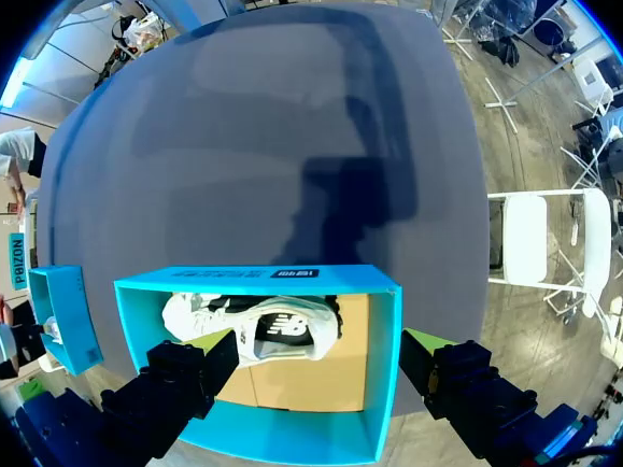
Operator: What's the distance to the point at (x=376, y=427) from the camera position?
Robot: 23.4 centimeters.
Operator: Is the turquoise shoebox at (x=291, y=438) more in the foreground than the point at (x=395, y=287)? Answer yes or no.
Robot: No.
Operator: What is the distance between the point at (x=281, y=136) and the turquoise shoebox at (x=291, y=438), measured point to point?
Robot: 51.9 centimeters.
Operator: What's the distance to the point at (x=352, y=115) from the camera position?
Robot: 34.4 centimeters.
